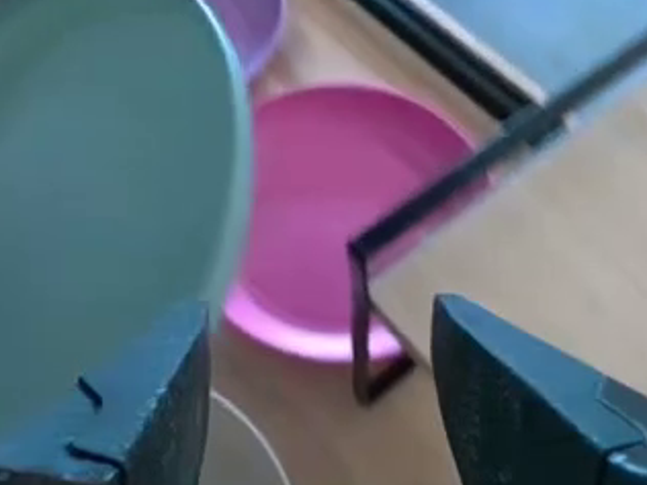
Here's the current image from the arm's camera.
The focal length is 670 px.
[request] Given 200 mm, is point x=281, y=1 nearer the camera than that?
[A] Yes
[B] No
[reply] [B]
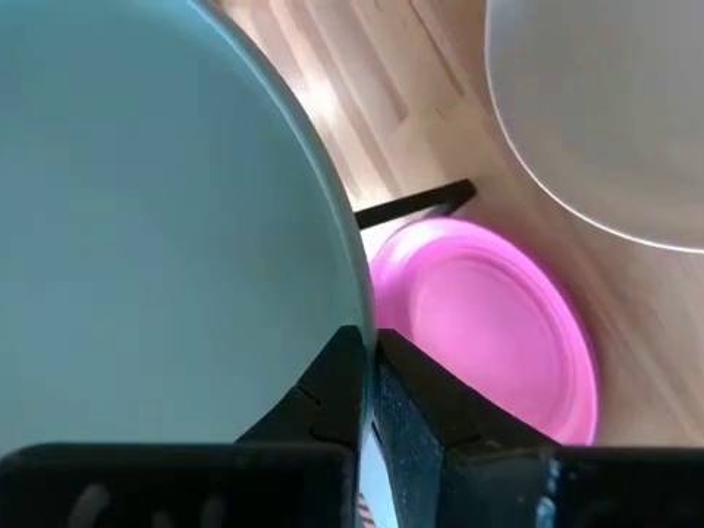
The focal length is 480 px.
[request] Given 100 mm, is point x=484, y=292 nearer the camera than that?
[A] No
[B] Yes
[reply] [A]
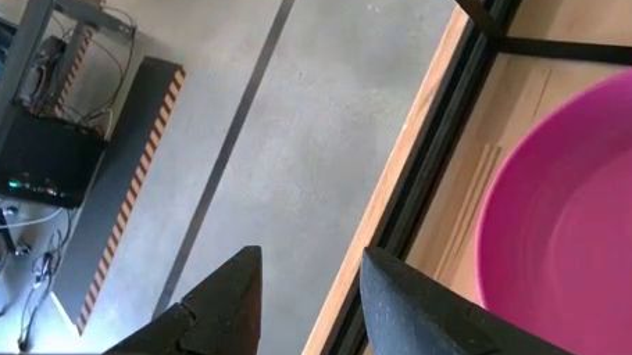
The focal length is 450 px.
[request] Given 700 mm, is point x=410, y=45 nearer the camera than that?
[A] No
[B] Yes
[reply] [A]
